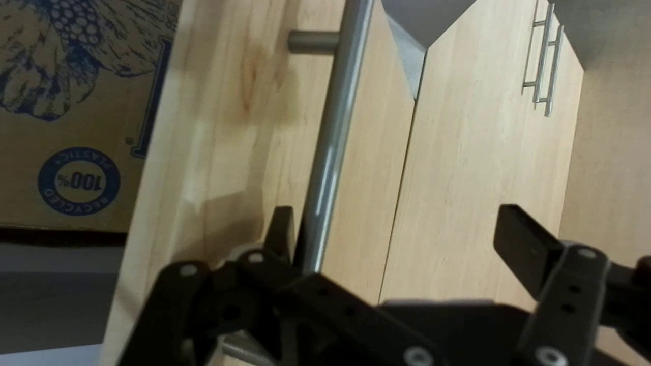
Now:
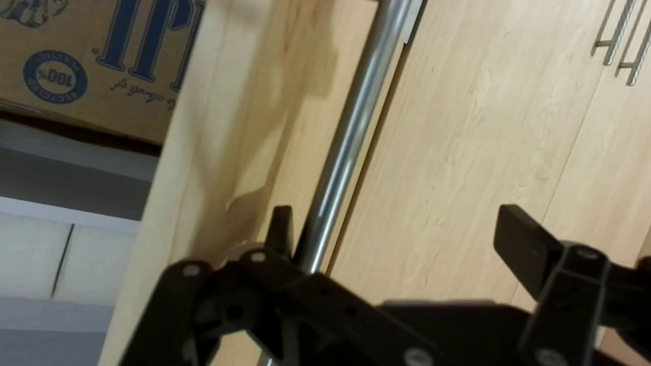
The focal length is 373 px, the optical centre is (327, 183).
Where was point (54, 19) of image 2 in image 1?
[78, 107]
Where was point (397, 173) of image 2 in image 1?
[415, 222]
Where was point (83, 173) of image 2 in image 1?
[34, 284]
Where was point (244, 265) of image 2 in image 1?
on the gripper
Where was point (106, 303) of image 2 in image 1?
out of view
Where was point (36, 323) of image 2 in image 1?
out of view
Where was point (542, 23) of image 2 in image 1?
[494, 71]
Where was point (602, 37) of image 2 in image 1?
[526, 79]
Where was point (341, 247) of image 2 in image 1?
hidden
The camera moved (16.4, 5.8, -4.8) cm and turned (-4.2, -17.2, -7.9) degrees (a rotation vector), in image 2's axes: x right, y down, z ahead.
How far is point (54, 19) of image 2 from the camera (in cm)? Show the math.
In image 1: (78, 107)
Lens distortion: small
With the camera's turn undone = (78, 107) rotated by (4.2, 17.2, 7.9) degrees = (226, 67)
Parallax in x = 226 - 54 = 172 px
Pixels from centre = 226 - 327 = -101 px
Depth = (focal length * move right - pixels from centre * move ahead) / parallax = (373 * 16.4 - (-101) * (-4.8)) / 172 = (6117.2 - 484.8) / 172 = 5632.4 / 172 = 32.7 cm
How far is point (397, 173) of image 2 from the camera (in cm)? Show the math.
In image 1: (415, 222)
Lens distortion: small
With the camera's turn undone = (415, 222) rotated by (4.2, 17.2, 7.9) degrees = (540, 219)
Parallax in x = 540 - 397 = 143 px
Pixels from centre = 540 - 327 = 213 px
Depth = (focal length * move right - pixels from centre * move ahead) / parallax = (373 * 16.4 - 213 * (-4.8)) / 143 = (6117.2 - (-1022.4)) / 143 = 7139.6 / 143 = 49.9 cm
